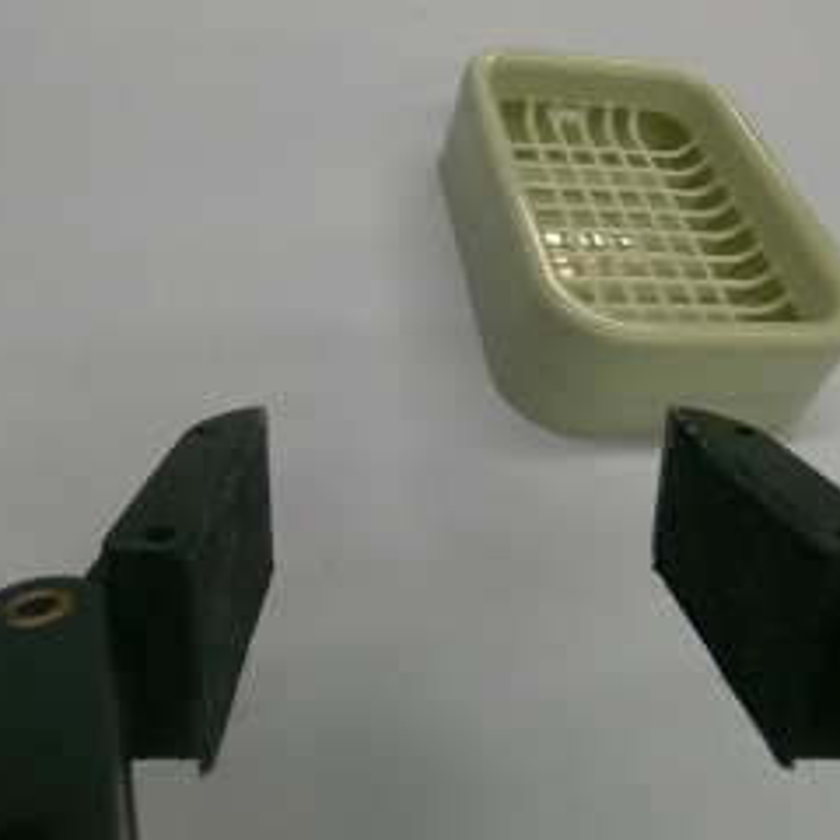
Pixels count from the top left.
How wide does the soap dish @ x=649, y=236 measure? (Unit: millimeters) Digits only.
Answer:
95
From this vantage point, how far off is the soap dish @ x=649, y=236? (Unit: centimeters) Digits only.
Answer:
21
